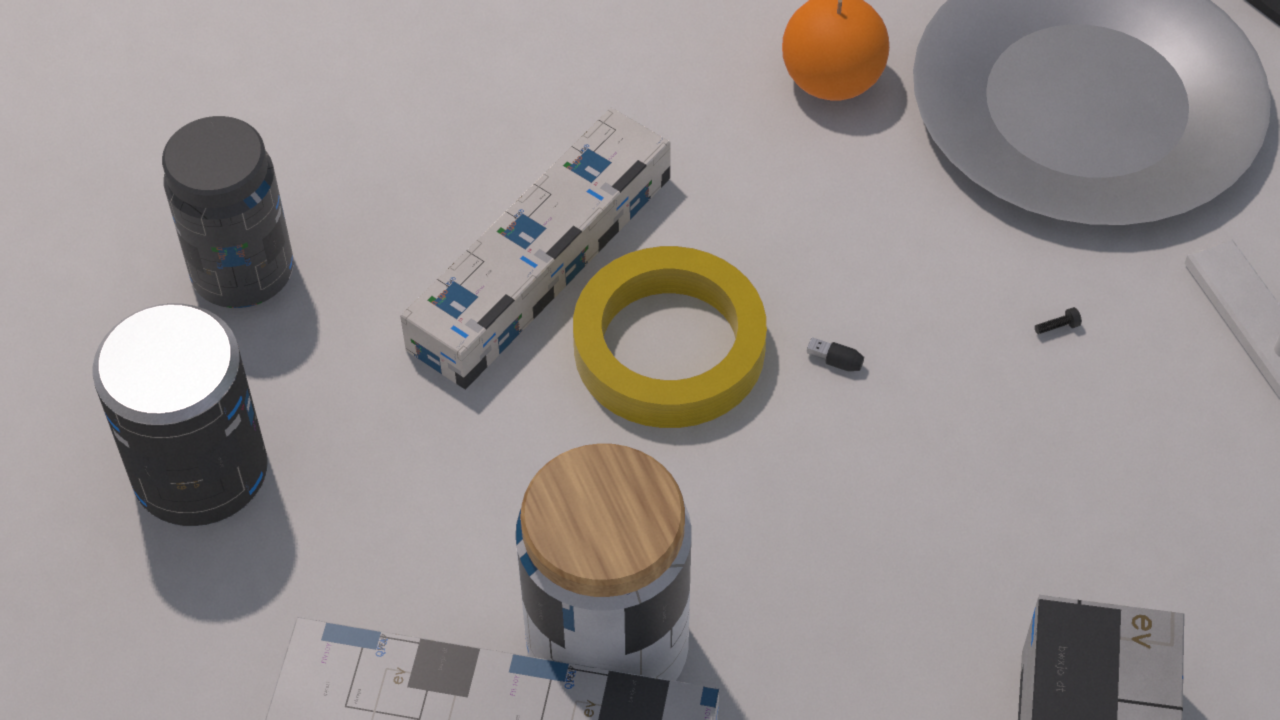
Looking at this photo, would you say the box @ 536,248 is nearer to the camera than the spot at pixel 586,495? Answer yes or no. No.
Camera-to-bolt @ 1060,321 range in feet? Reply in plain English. Around 4.2 feet.
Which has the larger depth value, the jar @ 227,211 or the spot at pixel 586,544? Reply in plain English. My answer is the jar @ 227,211.
